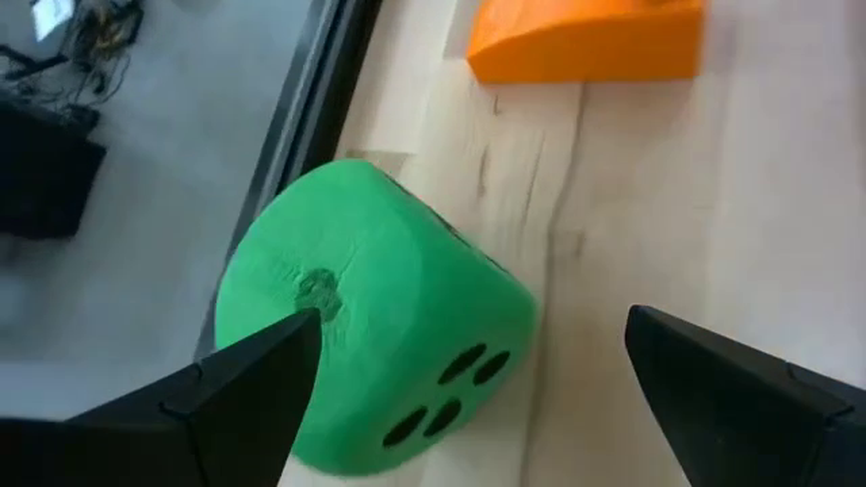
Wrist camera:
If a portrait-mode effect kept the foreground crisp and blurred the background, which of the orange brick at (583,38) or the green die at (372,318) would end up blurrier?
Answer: the orange brick
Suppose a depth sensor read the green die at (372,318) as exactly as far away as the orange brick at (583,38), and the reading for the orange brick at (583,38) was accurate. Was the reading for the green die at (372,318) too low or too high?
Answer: too high
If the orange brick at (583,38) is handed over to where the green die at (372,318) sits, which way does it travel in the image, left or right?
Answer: left
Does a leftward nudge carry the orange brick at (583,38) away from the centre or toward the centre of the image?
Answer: toward the centre
